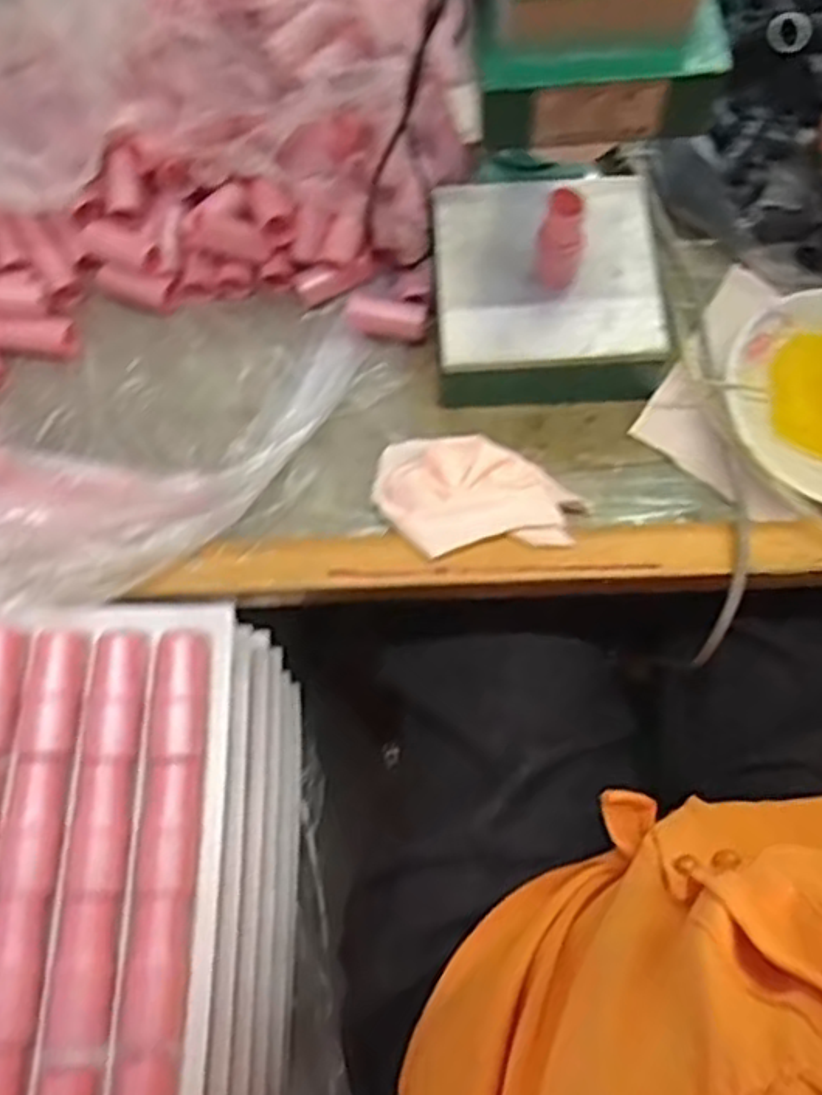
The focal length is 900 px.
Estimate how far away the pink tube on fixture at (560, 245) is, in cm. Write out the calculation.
Edge pixels: (571, 187), (552, 292)
Actual size ≈ 5.7 cm
Apparent size = √((571 - 552)² + (292 - 187)²) = 107 px
Distance = focal length × actual size / apparent size = 900 × 5.7 / 107 = 47.9 cm
